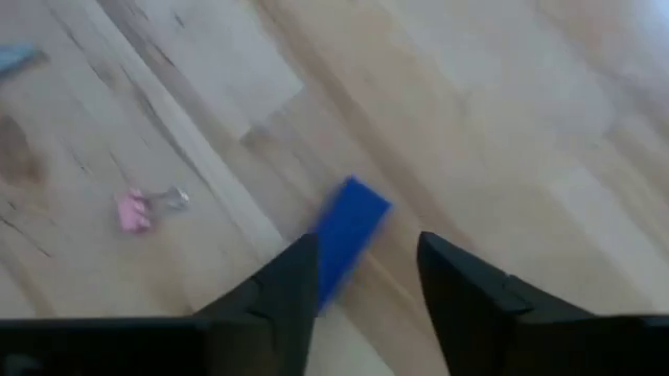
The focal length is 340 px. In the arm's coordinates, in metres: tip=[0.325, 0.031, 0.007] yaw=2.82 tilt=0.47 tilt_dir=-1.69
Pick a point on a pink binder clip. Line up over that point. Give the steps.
Pink binder clip: at (142, 208)
Going straight down, the gripper lands at: (374, 243)
Error right in the picture ~ -0.089 m
Error up in the picture ~ 0.012 m
Picture right, in the arm's axes = (cos(yaw), sin(yaw)) = (cos(2.82), sin(2.82)) = (-0.949, 0.316)
Picture up, in the arm's axes = (-sin(yaw), cos(yaw)) = (-0.316, -0.949)
Move = error right * picture right + error up * picture up = -0.089 * (-0.949, 0.316) + 0.012 * (-0.316, -0.949) = (0.081, -0.040) m
New position = tip + move = (0.325, 0.031) + (0.081, -0.040) = (0.406, -0.009) m
Length of the move = sqrt(0.081**2 + (-0.040)**2) = 0.090 m
Lined up to begin with (within 0.02 m)? 0.090 >= 0.02, so no
